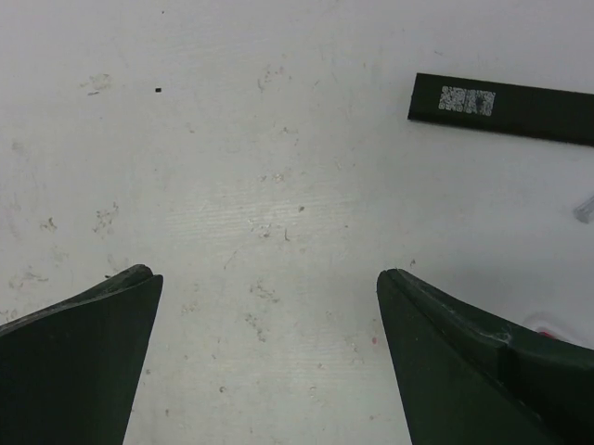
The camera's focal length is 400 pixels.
> Pixel column 287, row 355 and pixel column 80, row 395: which of them is farther from the lens?
A. pixel column 80, row 395
B. pixel column 287, row 355
B
> Report the depth value at pixel column 374, row 236.
A. 0.356 metres
B. 0.089 metres
C. 0.045 metres
D. 0.178 metres
A
> does pixel column 185, row 387 sit closer to the lens than pixel column 584, row 142 does
A. Yes
B. No
B
> distance from camera to pixel column 234, row 352?
A. 0.150 metres
B. 0.375 metres
C. 0.594 metres
D. 0.237 metres
B
> How far off is pixel column 437, row 79 from whoever took this picture?
A. 0.338 metres
B. 0.474 metres
A
